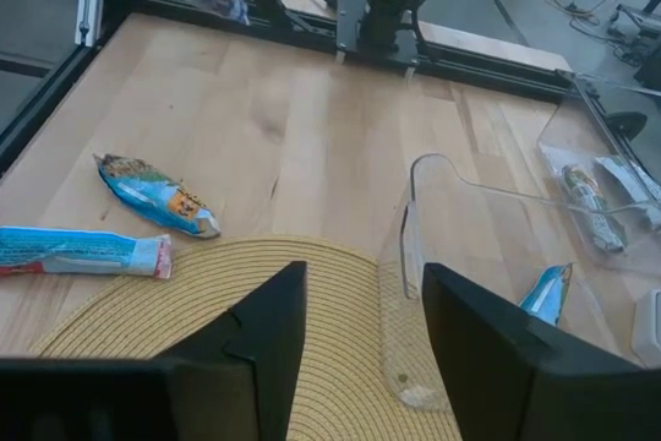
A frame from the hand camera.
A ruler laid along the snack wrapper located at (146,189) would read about thirteen centimetres.
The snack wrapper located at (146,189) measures four centimetres across.
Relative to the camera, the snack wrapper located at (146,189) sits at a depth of thirty-four centimetres.
